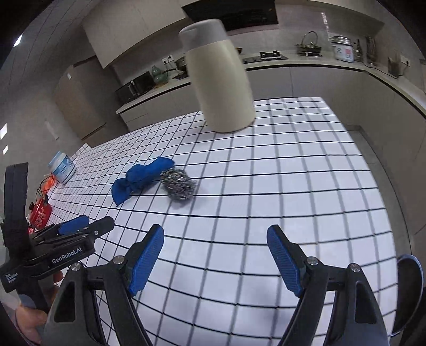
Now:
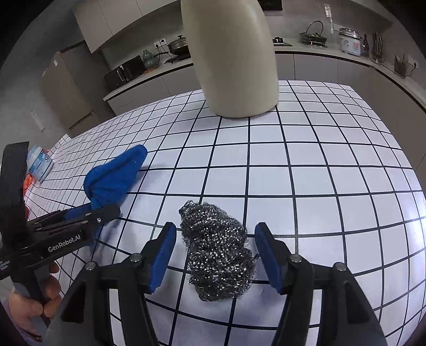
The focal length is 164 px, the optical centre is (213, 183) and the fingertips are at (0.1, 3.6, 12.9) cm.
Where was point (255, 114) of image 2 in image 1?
[236, 129]
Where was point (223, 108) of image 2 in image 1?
[216, 126]
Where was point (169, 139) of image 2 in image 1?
[181, 148]
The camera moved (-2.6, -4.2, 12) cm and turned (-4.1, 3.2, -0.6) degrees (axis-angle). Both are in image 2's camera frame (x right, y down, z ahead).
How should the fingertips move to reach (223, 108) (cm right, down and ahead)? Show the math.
In image 1: (216, 126)
Lens distortion: small
With the camera's turn undone = (216, 126) rotated by (4.1, -3.2, 0.6) degrees = (207, 112)
Shift in x = 207 - 223 = -16 px
Pixels from centre = 207 - 213 = -6 px
Depth = (focal length × move right - pixels from centre × move ahead) / shift = (164 × (-2.6) - (-6) × 12) / (-16) = (-426.4 - (-72)) / (-16) = -354.4 / (-16) = 22.1 cm
Right of the camera ≈ 1.4 cm
Down from the camera ≈ -11.0 cm
Offset = (right, down, depth) - fingertips = (1.4, -11.0, 22.1) - (0.1, 3.6, 12.9) = (1.3, -14.6, 9.2) cm
Is that point where the fingertips would close? no
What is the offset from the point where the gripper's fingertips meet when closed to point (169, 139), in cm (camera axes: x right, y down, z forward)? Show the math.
In image 1: (181, 148)
Lens distortion: small
With the camera's turn undone = (181, 148) rotated by (4.1, -3.2, 0.6) degrees = (171, 135)
Shift in y = 135 - 139 = -4 px, too small to triangulate
Estimated depth ≈ 24.1 cm
Right of the camera ≈ -6.8 cm
Down from the camera ≈ -6.8 cm
Offset = (right, down, depth) - fingertips = (-6.8, -6.8, 24.1) - (0.1, 3.6, 12.9) = (-6.9, -10.4, 11.2) cm
Is that point where the fingertips would close? no
